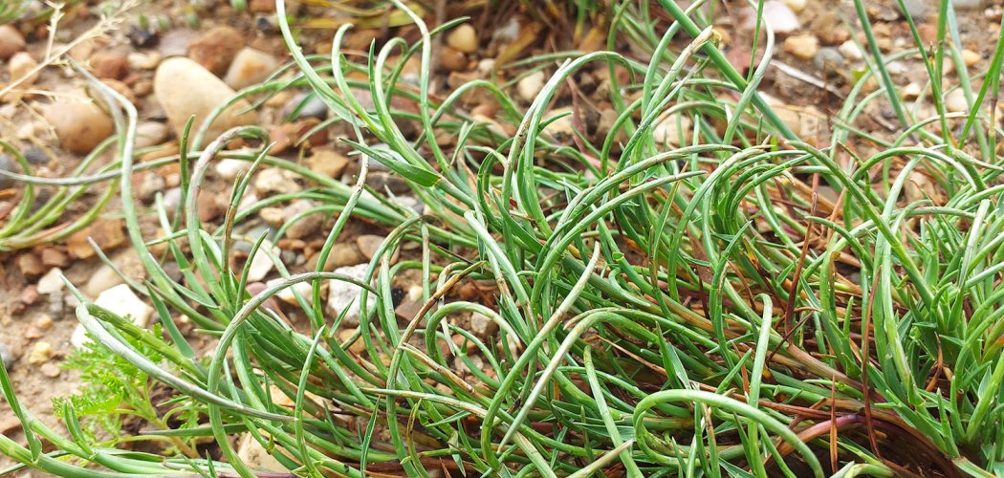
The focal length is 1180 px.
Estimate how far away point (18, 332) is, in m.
0.38
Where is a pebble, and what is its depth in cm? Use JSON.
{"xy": [196, 97], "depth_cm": 43.2}
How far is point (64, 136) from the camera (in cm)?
43.1
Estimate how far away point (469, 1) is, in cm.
45.9
